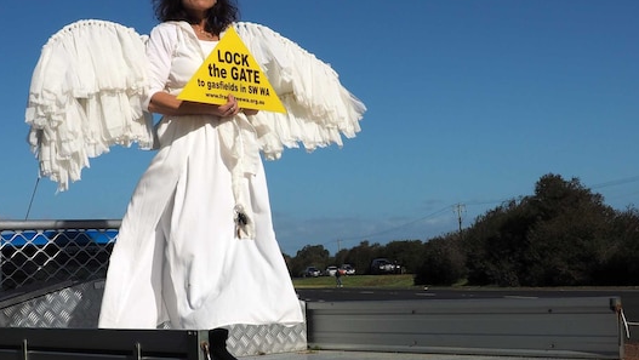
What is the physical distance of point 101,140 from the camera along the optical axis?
5.25 meters

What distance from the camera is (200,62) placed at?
5.42m

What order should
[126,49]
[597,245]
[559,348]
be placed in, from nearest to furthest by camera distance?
[559,348]
[126,49]
[597,245]

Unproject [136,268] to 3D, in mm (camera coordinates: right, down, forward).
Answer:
(-914, 442, 5140)

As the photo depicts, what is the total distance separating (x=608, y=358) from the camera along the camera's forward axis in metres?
4.20

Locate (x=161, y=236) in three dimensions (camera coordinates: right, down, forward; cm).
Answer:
(-80, 29, 525)

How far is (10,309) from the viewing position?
5.42m

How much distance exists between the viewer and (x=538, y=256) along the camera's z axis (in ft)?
165

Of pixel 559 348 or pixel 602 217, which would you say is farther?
pixel 602 217

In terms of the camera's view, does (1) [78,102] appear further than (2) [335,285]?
No

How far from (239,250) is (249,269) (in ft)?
0.43

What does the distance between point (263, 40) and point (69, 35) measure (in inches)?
44.6

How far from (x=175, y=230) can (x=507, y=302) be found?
1671 millimetres

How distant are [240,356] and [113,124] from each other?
52.9 inches

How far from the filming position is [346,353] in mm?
5334

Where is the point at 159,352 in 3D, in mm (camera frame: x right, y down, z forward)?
(-474, 510, 3050)

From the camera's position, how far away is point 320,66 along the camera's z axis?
19.7ft

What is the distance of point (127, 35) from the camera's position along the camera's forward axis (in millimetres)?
5277

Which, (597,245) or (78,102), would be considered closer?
(78,102)

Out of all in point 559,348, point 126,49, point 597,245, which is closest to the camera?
point 559,348

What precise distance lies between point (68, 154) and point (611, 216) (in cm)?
4838

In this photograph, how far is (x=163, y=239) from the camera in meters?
5.24

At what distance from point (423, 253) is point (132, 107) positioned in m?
61.2
